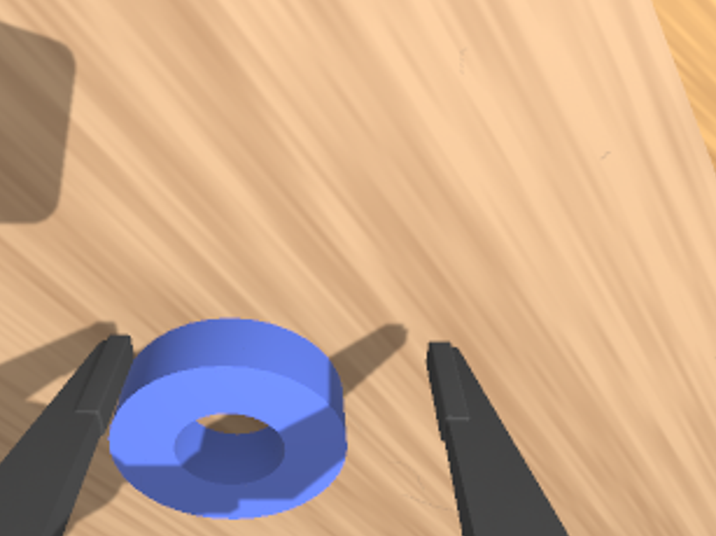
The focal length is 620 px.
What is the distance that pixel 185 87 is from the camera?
0.135 metres

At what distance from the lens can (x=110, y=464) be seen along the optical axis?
8.21 inches

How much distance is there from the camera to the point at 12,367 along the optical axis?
7.05 inches

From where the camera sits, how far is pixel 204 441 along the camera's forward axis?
0.197 metres

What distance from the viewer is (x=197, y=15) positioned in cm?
12.6
